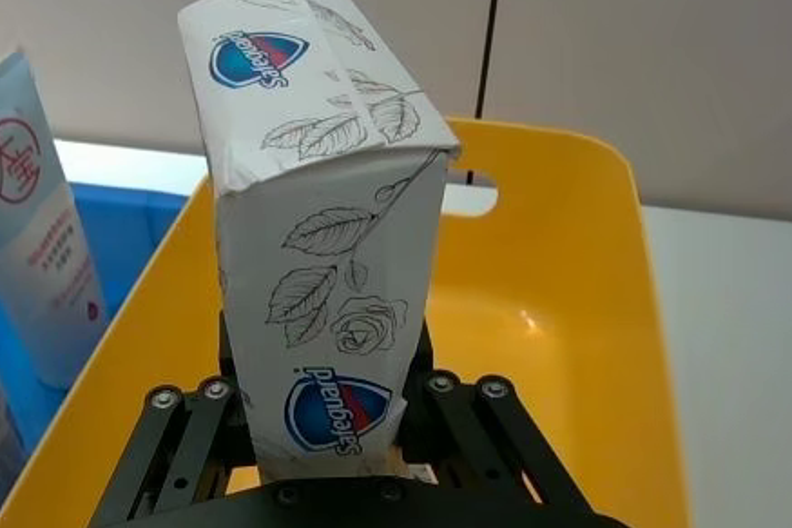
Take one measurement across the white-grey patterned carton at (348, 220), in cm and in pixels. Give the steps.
Physical span ≈ 3.5 cm
Edges: (219, 241), (439, 207)
Span in the image = sqrt((439 - 219)^2 + (241 - 207)^2) = 223 px
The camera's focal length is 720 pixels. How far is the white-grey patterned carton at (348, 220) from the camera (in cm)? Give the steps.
Distance from the camera = focal length * physical span / span in the image = 720 * 3.5 / 223 = 11.3 cm
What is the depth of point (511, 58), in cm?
47.1
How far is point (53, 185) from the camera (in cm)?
33.1
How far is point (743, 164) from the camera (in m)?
0.480
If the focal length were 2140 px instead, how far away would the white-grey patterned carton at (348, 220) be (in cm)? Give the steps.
Distance from the camera = focal length * physical span / span in the image = 2140 * 3.5 / 223 = 33.6 cm
